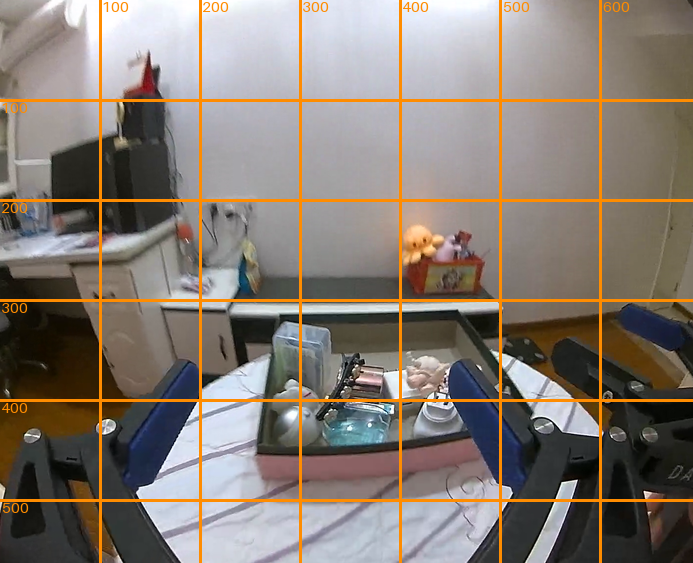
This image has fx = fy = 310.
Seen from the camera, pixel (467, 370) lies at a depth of 10 centimetres.
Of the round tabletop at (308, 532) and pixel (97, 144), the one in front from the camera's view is the round tabletop at (308, 532).
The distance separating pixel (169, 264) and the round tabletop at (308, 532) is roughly 120 centimetres.
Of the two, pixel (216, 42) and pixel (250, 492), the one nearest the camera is pixel (250, 492).
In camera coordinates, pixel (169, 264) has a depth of 112 centimetres.
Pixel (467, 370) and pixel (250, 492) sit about 24 centimetres from each other.
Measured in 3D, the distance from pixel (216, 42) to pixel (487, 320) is 175 centimetres.
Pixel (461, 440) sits 24 centimetres from the camera.
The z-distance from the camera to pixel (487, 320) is 122 centimetres.
